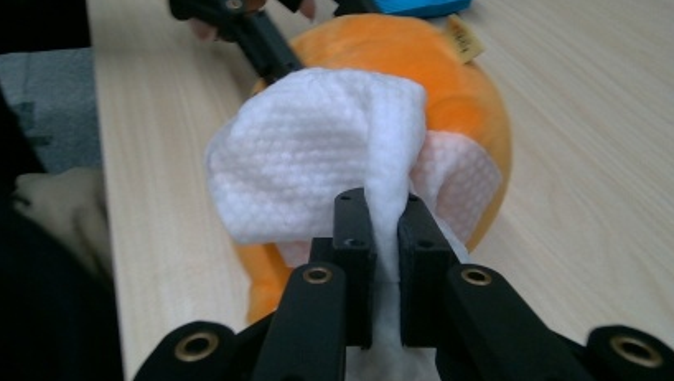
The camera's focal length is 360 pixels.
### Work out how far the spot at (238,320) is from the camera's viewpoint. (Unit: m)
Approximately 0.173 meters

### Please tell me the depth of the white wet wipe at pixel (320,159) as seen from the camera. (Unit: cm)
Approximately 10.2 centimeters

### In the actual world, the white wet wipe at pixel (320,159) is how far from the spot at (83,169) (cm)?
Approximately 32.1 centimeters

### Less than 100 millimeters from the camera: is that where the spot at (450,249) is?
Yes

